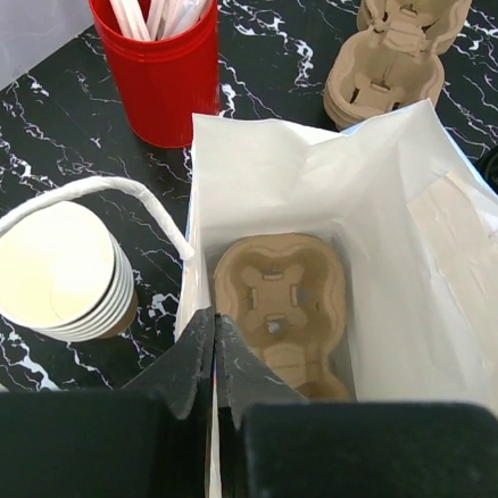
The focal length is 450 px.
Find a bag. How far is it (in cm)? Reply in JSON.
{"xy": [453, 323], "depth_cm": 23.0}
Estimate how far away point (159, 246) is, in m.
0.457
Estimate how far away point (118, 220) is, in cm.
46.5
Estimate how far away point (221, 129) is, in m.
0.192
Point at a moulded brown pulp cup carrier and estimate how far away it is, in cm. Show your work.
Position in the image: (438, 11)
Opposite edges: (357, 21), (464, 21)
Apparent size = 464 - 357 = 107 px
Real size ≈ 10.7 cm
Distance = focal length · real size / apparent size = 450 · 10.7 / 107 = 45.0 cm
